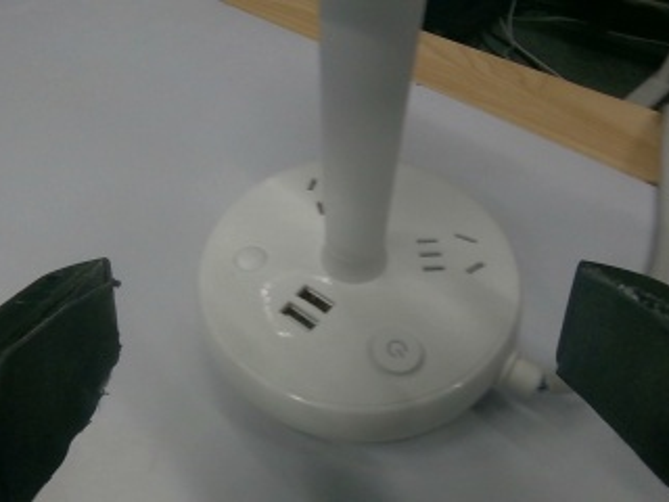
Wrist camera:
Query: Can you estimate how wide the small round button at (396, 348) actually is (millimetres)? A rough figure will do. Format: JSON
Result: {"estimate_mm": 16}
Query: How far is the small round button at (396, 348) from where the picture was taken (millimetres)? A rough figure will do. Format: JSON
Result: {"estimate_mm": 143}
